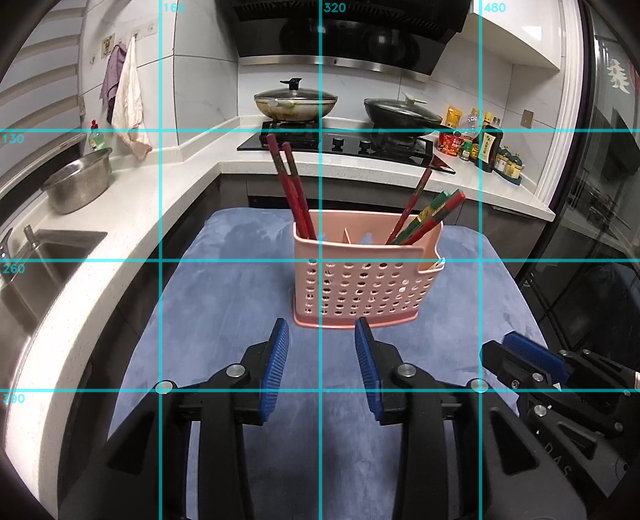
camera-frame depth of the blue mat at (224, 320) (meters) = 0.324
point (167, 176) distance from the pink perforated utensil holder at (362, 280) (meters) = 0.605
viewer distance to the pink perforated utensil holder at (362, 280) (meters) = 0.269
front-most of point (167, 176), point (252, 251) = point (252, 251)
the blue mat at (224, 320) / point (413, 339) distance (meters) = 0.271
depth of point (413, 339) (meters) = 0.321
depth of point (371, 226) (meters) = 0.299
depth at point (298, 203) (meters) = 0.259
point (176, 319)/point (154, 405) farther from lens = point (176, 319)
